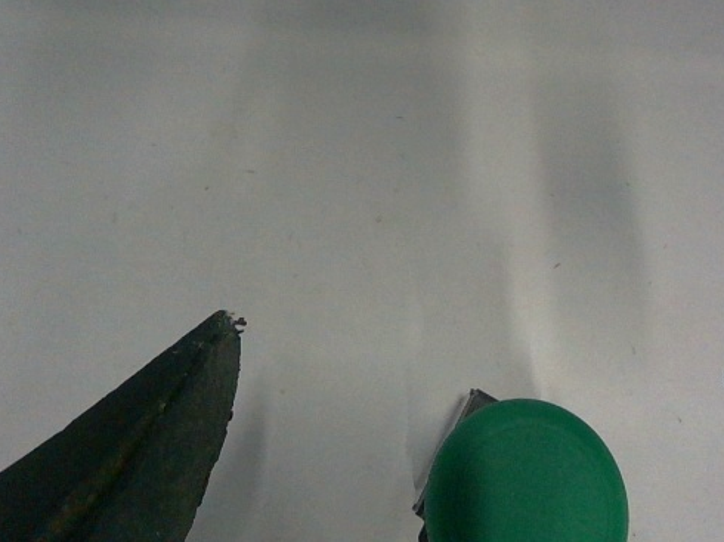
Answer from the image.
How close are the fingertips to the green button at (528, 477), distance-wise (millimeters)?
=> 26 millimeters
